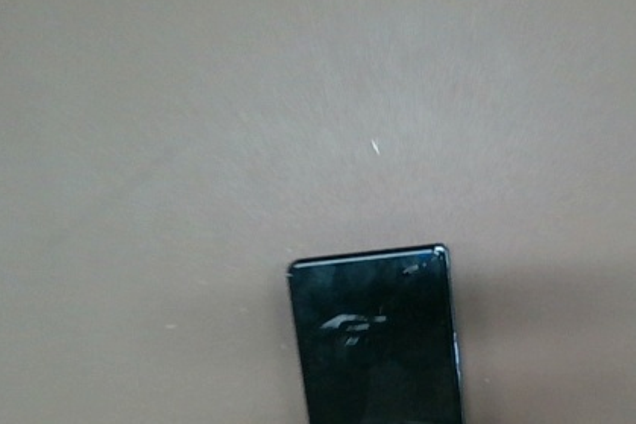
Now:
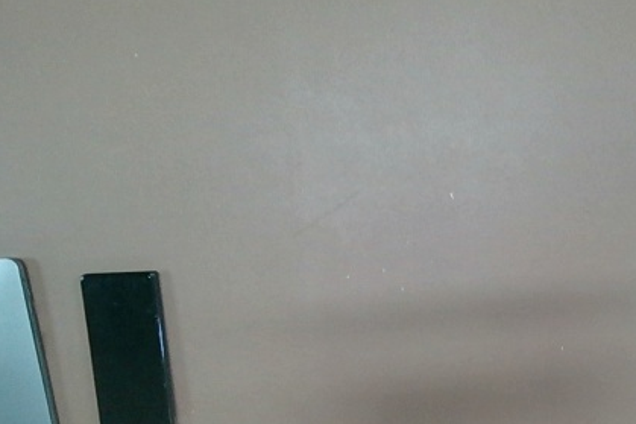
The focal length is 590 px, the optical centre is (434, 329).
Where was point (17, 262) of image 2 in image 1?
out of view
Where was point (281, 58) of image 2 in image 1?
out of view
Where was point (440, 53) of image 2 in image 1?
out of view
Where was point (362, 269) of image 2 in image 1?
[193, 313]
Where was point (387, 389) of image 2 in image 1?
out of view
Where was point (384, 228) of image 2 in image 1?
[234, 226]
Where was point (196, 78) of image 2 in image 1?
out of view
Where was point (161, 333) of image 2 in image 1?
out of view
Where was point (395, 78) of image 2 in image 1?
out of view
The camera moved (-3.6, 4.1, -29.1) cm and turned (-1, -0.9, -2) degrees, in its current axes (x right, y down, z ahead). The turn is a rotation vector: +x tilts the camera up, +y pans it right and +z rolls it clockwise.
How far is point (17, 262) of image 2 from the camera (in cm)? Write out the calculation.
Same point in image 1: out of view, so can't triangulate
Depth ~ 55.5 cm
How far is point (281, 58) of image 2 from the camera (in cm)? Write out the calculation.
Same point in image 1: out of view, so can't triangulate
Depth ~ 52.0 cm
